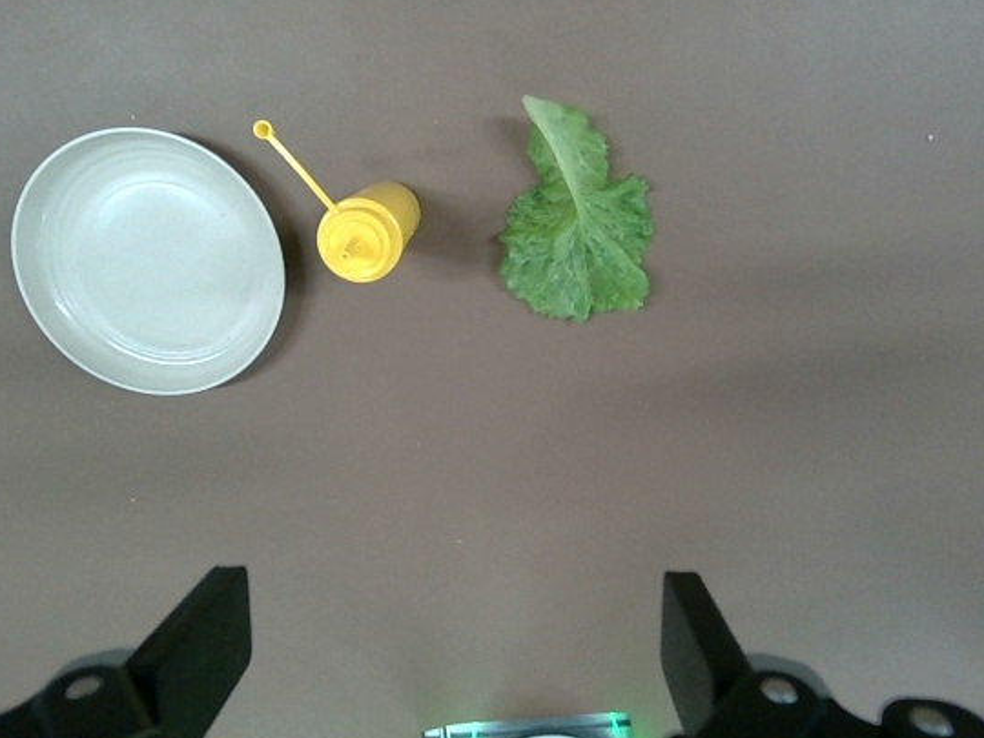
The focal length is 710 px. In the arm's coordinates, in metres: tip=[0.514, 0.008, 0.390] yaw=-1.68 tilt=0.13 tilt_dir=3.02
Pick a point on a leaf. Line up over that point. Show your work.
Leaf: pixel (580, 232)
Going straight down, the gripper lands at: (489, 283)
Gap right in the image ≈ 0.066 m
Gap up in the image ≈ 0.040 m
Image right, in the arm's axes = (cos(yaw), sin(yaw)) = (cos(-1.68), sin(-1.68)) = (-0.109, -0.994)
Image up, in the arm's axes = (-sin(yaw), cos(yaw)) = (0.994, -0.109)
Move = gap right * image right + gap up * image up = 0.066 * (-0.109, -0.994) + 0.040 * (0.994, -0.109) = (0.033, -0.070) m
Target = tip + move = (0.514, 0.008) + (0.033, -0.070) = (0.547, -0.062) m
Distance to move = sqrt(0.033^2 + (-0.070)^2) = 0.077 m
Lined up before the move (within 0.02 m)? 0.077 >= 0.02, so no
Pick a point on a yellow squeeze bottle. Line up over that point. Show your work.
Yellow squeeze bottle: pixel (365, 228)
Going straight down, the gripper lands at: (489, 283)
Gap right in the image ≈ -0.064 m
Gap up in the image ≈ 0.058 m
Image right, in the arm's axes = (cos(yaw), sin(yaw)) = (cos(-1.68), sin(-1.68)) = (-0.109, -0.994)
Image up, in the arm's axes = (-sin(yaw), cos(yaw)) = (0.994, -0.109)
Move = gap right * image right + gap up * image up = -0.064 * (-0.109, -0.994) + 0.058 * (0.994, -0.109) = (0.065, 0.057) m
Target = tip + move = (0.514, 0.008) + (0.065, 0.057) = (0.579, 0.065) m
Distance to move = sqrt(0.065^2 + 0.057^2) = 0.086 m
Lined up before the move (within 0.02 m)? 0.086 >= 0.02, so no
